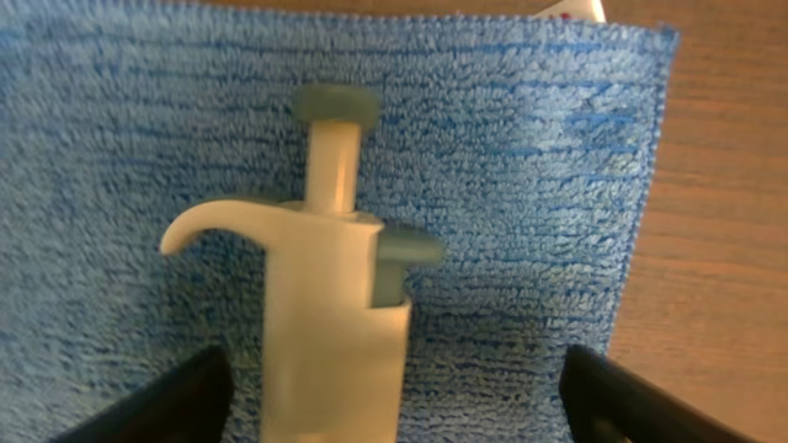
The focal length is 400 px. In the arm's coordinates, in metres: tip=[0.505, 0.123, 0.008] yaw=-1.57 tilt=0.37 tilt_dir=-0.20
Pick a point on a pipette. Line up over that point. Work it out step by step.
Pipette: at (333, 321)
Going straight down, the gripper lands at: (387, 370)
Error right in the picture ≈ -0.012 m
Error up in the picture ≈ 0.017 m
Picture right, in the arm's axes = (cos(yaw), sin(yaw)) = (cos(-1.57), sin(-1.57)) = (0.001, -1.000)
Picture up, in the arm's axes = (-sin(yaw), cos(yaw)) = (1.000, 0.001)
Move = error right × picture right + error up × picture up = -0.012 × (0.001, -1.000) + 0.017 × (1.000, 0.001) = (0.017, 0.012) m
Goal = tip + move = (0.505, 0.123) + (0.017, 0.012) = (0.522, 0.135) m
Length of the move = √(0.017² + 0.012²) = 0.021 m
Lined up before moving (within 0.02 m)? 0.021 ≥ 0.02, so no
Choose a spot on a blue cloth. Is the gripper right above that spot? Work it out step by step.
Blue cloth: at (530, 185)
Going straight down, the gripper lands at: (387, 370)
Error right in the picture ≈ 0.035 m
Error up in the picture ≈ 0.045 m
Picture right, in the arm's axes = (cos(yaw), sin(yaw)) = (cos(-1.57), sin(-1.57)) = (0.001, -1.000)
Picture up, in the arm's axes = (-sin(yaw), cos(yaw)) = (1.000, 0.001)
Move = error right × picture right + error up × picture up = 0.035 × (0.001, -1.000) + 0.045 × (1.000, 0.001) = (0.045, -0.035) m
Goal = tip + move = (0.505, 0.123) + (0.045, -0.035) = (0.550, 0.088) m
Length of the move = √(0.045² + (-0.035)²) = 0.057 m
Lined up (within 0.02 m)? 0.057 ≥ 0.02, so no
